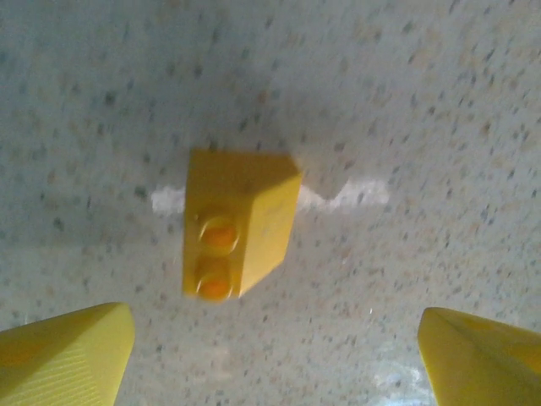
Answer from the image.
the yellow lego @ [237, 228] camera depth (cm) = 7.5
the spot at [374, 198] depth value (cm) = 11.7
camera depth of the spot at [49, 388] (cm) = 6.2
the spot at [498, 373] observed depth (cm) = 6.2
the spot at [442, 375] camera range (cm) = 8.1
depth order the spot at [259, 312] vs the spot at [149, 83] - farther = spot at [259, 312]
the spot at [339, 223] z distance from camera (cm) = 12.0
